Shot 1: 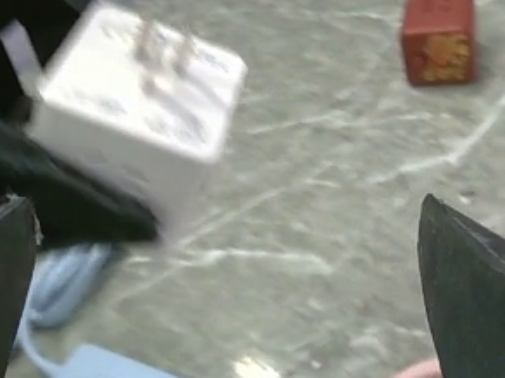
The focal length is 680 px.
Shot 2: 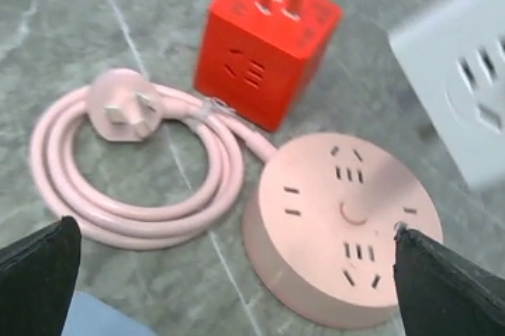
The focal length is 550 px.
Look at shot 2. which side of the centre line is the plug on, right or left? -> left
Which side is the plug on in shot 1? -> left
